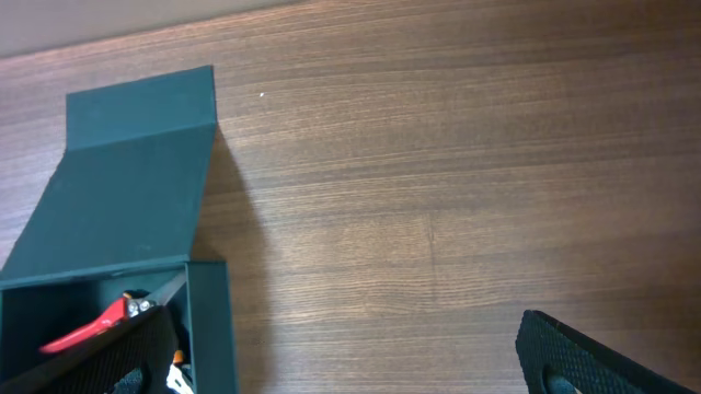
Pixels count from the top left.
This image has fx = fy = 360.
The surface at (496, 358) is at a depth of 35.7 cm.
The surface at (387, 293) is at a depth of 37.8 cm.
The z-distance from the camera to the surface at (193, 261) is 33.4 cm.
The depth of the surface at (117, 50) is 46.4 cm.
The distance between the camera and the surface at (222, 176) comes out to 42.0 cm.
